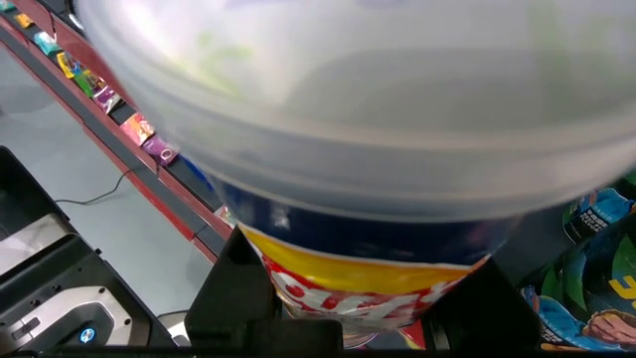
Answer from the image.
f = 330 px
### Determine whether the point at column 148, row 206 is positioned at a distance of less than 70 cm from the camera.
no

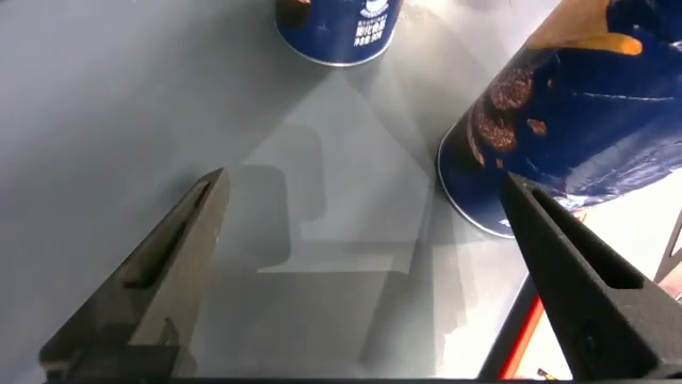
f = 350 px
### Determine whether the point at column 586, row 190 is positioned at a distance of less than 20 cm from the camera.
yes

